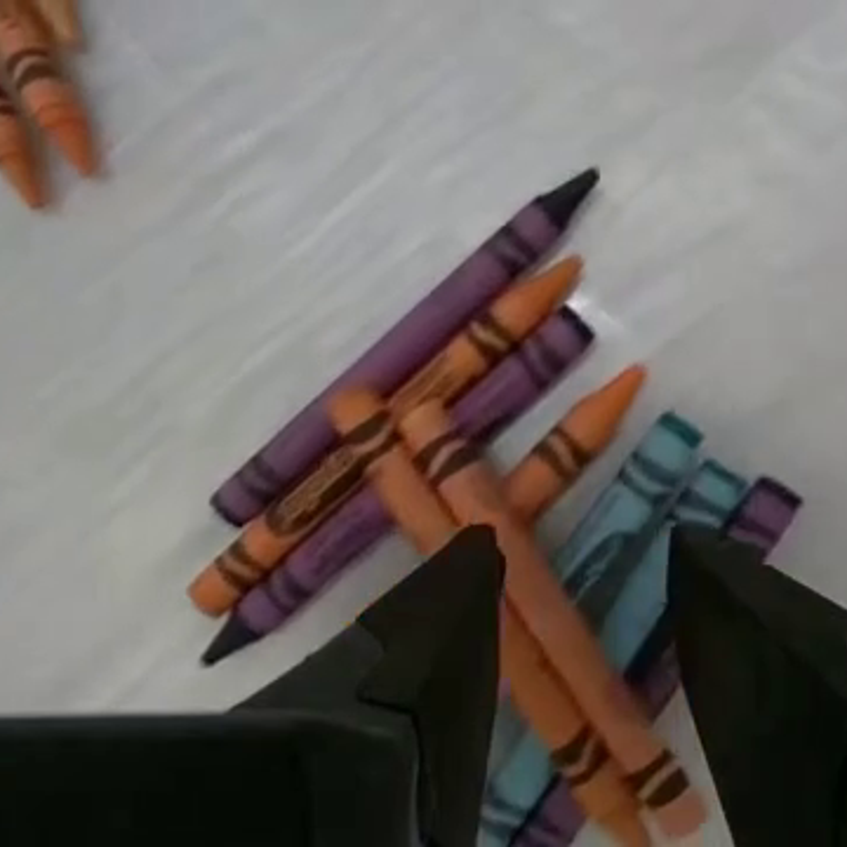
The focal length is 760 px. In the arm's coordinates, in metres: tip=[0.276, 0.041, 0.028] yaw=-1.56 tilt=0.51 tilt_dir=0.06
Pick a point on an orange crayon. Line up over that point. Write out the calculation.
Orange crayon: at (539, 634)
Spot straight below the gripper: (576, 562)
Gap right in the picture ≈ -0.006 m
Gap up in the picture ≈ -0.012 m
Picture right, in the arm's axes = (cos(yaw), sin(yaw)) = (cos(-1.56), sin(-1.56)) = (0.011, -1.000)
Picture up, in the arm's axes = (-sin(yaw), cos(yaw)) = (1.000, 0.011)
Move = gap right · picture right + gap up · picture up = -0.006 · (0.011, -1.000) + (-0.012) · (1.000, 0.011) = (-0.012, 0.006) m
New position = tip + move = (0.276, 0.041) + (-0.012, 0.006) = (0.264, 0.047) m
Length of the move = √((-0.012)² + 0.006²) = 0.013 m
Lined up to begin with (within 0.02 m)? 0.013 < 0.02, so yes
